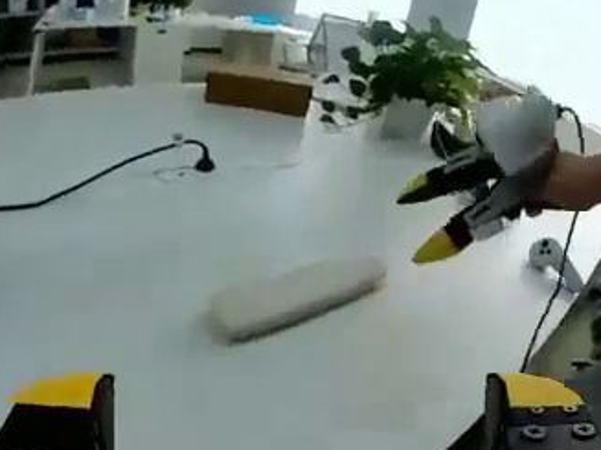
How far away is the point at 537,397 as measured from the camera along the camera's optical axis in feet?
0.286

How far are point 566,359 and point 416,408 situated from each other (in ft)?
4.336

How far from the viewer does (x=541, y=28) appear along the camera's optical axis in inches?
80.49

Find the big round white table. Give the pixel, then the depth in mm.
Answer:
(90,270), 430 mm

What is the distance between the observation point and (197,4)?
17.001 ft

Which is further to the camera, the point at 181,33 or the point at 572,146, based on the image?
the point at 181,33

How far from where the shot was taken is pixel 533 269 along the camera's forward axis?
62.6 centimetres

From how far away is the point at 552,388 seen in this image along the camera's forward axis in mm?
90

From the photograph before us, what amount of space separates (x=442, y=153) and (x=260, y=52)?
9.554ft

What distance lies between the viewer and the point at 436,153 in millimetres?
1039

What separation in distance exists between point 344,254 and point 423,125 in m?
0.666

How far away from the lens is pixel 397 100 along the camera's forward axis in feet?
3.372

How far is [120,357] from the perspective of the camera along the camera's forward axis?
34.4 cm

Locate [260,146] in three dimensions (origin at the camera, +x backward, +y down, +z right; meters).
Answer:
(-0.841, -0.173, -0.090)

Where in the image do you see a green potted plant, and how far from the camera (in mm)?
[412, 78], 1000 mm

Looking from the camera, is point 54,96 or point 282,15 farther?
point 282,15

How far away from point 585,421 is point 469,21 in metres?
3.156

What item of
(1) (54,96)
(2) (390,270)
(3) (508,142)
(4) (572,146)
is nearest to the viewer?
(3) (508,142)

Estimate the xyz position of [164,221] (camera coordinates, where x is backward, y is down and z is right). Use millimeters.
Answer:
(-547, -4, -200)
